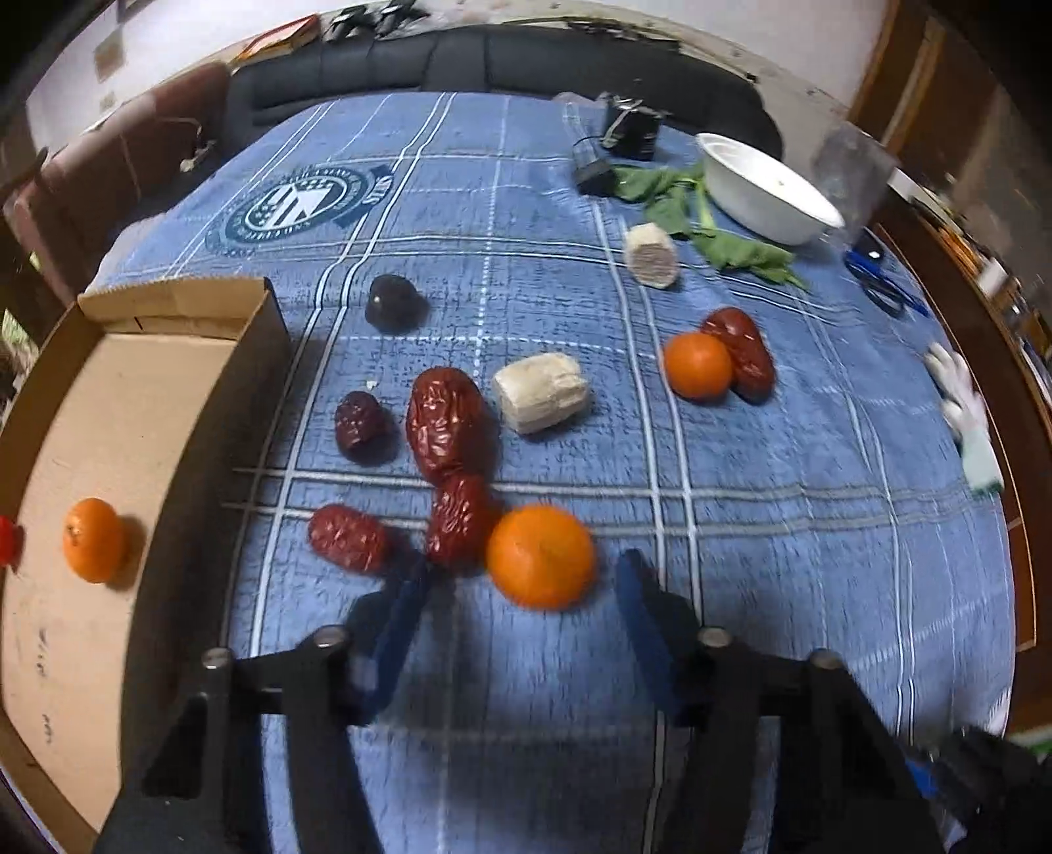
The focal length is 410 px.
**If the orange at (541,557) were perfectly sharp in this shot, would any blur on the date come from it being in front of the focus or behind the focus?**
Behind the focus.

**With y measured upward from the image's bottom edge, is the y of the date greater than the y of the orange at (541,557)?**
Yes.

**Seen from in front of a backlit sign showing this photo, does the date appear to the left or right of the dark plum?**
Right.

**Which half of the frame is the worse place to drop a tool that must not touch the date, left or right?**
Right.

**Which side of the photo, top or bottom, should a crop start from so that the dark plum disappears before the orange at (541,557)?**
Top.

